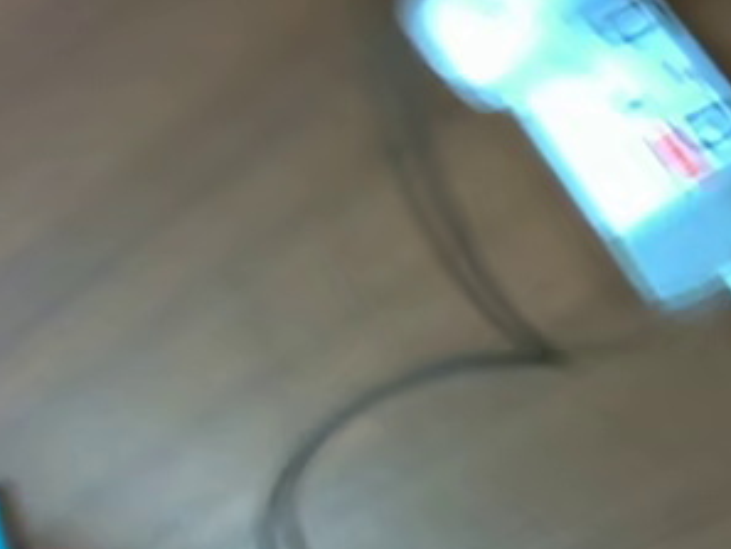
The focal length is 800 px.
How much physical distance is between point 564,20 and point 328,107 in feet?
0.45

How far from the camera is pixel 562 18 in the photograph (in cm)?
28.5

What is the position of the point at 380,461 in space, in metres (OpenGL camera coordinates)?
(0.007, -0.079, -0.335)

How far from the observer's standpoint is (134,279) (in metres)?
0.42

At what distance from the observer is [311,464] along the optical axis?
1.145 feet

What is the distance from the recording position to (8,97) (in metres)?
0.49

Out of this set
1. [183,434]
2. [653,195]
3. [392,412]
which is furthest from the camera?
[183,434]

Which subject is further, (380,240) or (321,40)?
(321,40)

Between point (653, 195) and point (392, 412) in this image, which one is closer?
point (653, 195)

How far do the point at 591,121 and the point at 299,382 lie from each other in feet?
0.55

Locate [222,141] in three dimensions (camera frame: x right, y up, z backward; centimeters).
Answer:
(-6.9, 6.6, -41.3)

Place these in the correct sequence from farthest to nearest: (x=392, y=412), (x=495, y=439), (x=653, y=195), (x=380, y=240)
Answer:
(x=380, y=240), (x=392, y=412), (x=495, y=439), (x=653, y=195)

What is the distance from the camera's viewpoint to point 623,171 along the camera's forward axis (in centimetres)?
29.0

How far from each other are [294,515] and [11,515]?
6.54 inches

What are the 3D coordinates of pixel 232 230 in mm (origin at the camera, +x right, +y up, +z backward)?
(-62, 21, -397)

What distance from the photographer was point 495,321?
0.33 metres

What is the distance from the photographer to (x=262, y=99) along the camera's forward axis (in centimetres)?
40.7

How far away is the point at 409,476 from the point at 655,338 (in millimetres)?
114

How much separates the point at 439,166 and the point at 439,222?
26mm

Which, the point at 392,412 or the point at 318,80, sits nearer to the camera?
the point at 392,412

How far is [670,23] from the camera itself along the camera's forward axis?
304mm

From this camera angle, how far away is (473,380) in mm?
324

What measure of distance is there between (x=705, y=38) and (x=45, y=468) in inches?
14.51
